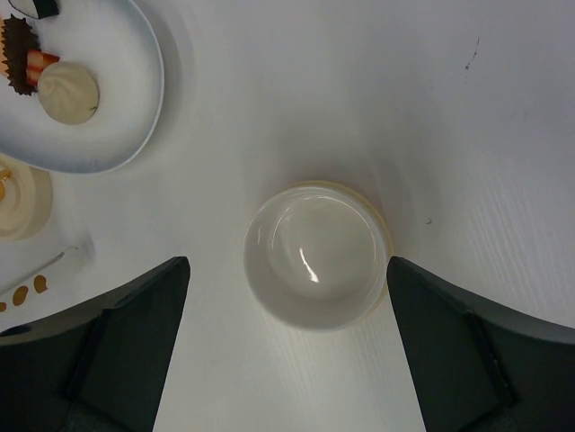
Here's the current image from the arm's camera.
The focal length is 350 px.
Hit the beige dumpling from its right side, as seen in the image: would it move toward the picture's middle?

no

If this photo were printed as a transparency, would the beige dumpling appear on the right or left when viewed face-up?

left

